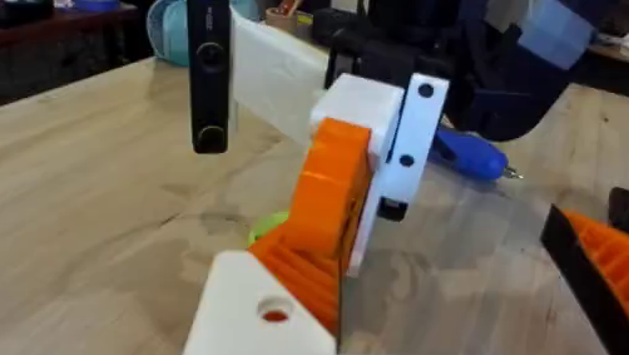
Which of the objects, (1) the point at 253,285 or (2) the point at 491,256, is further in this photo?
(2) the point at 491,256

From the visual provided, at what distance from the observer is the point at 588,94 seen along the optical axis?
32.96 inches

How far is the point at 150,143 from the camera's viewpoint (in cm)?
55.1

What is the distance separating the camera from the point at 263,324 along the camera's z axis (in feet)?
0.33

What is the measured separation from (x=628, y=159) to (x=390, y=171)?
22.36 inches

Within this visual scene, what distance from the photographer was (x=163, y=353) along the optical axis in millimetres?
316

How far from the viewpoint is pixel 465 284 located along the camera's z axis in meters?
0.40

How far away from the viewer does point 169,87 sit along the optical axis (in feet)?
2.27

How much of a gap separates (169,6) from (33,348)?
539mm

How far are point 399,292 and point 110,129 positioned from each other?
0.40m

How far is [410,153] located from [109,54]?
103.59 inches

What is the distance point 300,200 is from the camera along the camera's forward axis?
0.445ft

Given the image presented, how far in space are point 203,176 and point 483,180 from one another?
324 millimetres

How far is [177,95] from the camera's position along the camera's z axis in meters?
0.67

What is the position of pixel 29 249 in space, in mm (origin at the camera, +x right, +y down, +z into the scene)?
(-238, 60, 390)

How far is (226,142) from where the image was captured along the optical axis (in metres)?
0.35

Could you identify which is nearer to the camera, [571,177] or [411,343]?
[411,343]

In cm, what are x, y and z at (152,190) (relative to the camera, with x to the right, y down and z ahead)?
(-16.5, 1.3, 47.4)

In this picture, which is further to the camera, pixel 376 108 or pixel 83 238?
pixel 83 238

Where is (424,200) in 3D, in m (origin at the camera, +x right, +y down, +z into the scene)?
(0.122, 0.025, 0.499)

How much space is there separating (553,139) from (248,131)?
0.44m

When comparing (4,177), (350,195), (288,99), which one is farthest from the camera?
(4,177)

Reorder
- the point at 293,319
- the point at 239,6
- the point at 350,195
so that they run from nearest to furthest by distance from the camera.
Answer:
1. the point at 293,319
2. the point at 350,195
3. the point at 239,6
